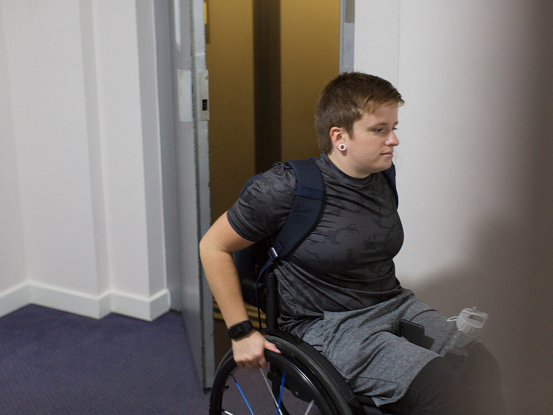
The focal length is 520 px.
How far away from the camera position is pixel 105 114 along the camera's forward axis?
2.37 meters

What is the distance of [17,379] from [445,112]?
1844mm

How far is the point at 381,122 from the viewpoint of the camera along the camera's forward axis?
1148mm

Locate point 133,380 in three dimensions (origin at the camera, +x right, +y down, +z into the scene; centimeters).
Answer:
(-55, 67, 200)

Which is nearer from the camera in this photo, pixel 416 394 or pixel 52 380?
pixel 416 394

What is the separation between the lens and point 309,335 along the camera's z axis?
3.86ft

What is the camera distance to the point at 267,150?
242 centimetres

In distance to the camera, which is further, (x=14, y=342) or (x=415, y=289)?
(x=14, y=342)

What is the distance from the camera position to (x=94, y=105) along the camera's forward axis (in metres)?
2.35

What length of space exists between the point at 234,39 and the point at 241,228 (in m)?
1.41

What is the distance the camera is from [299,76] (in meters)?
2.31

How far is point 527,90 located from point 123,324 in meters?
1.97

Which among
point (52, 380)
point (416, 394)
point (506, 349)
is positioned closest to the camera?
point (416, 394)

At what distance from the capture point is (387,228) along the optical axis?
1.21 metres

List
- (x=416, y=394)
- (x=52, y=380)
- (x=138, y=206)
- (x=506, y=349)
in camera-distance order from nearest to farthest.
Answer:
1. (x=416, y=394)
2. (x=506, y=349)
3. (x=52, y=380)
4. (x=138, y=206)

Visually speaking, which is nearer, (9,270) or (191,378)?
(191,378)

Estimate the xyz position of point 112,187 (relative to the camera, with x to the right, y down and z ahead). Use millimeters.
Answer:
(-776, -94, 2460)

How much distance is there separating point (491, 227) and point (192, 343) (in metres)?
1.25

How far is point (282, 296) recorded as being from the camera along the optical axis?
123 centimetres

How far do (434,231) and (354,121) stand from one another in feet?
2.35

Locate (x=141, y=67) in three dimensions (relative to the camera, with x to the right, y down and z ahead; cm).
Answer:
(-59, -61, 226)

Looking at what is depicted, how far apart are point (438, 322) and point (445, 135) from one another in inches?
25.5

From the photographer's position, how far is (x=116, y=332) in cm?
239
